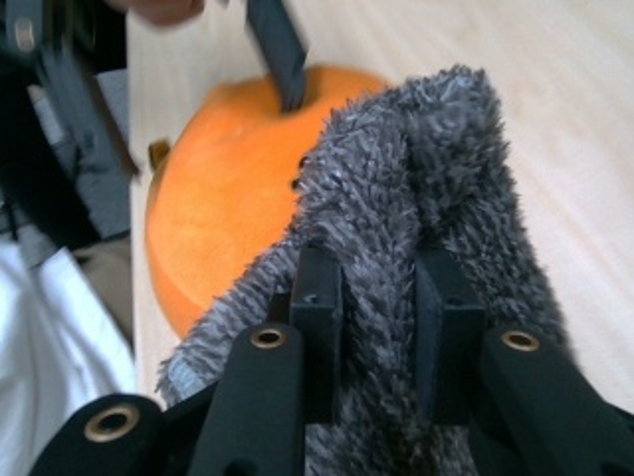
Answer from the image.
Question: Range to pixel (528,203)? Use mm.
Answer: Approximately 216 mm.

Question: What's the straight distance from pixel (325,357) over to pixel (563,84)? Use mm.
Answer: Approximately 262 mm.

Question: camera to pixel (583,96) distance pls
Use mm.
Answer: Approximately 247 mm.

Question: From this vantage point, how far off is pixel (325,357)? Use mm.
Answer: Approximately 70 mm.

